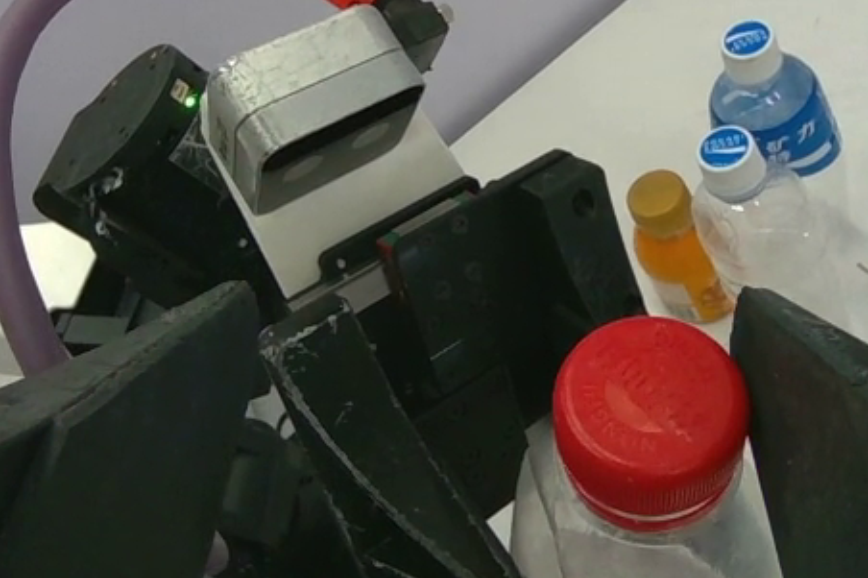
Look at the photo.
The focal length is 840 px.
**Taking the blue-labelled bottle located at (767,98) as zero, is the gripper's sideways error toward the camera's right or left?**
left

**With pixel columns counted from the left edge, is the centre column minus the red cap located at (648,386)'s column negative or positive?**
negative

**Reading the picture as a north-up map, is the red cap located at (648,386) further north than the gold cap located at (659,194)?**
no

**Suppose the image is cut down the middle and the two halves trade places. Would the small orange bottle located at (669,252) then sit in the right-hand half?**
no

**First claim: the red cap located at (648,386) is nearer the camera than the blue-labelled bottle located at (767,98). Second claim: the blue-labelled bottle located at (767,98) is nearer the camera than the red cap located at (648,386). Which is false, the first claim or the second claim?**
the second claim

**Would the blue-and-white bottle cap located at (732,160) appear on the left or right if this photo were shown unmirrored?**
right

